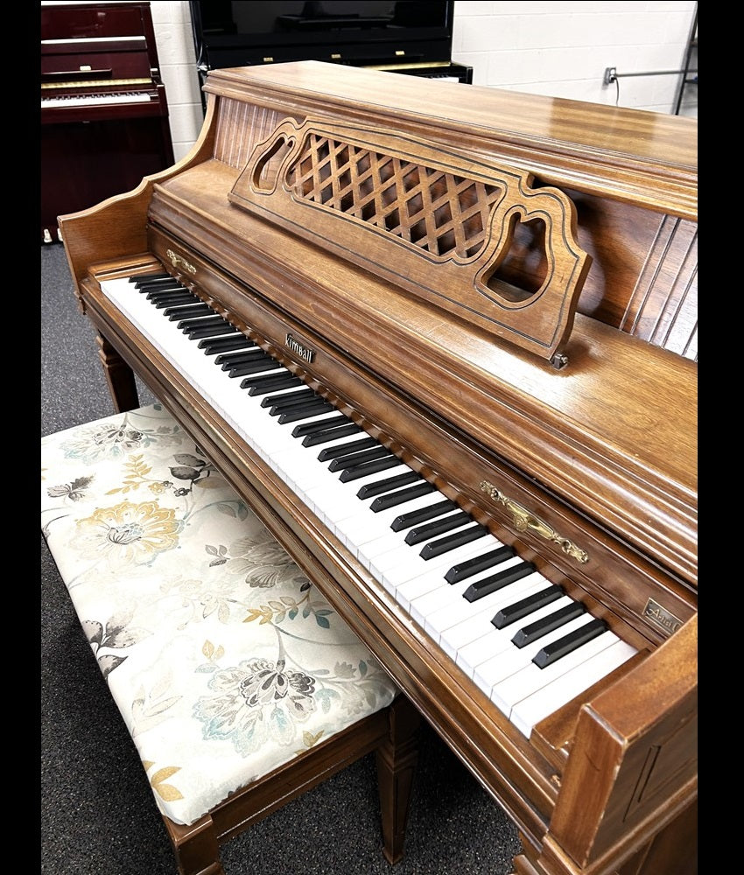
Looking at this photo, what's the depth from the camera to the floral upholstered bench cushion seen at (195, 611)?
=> The depth is 137.8 centimetres.
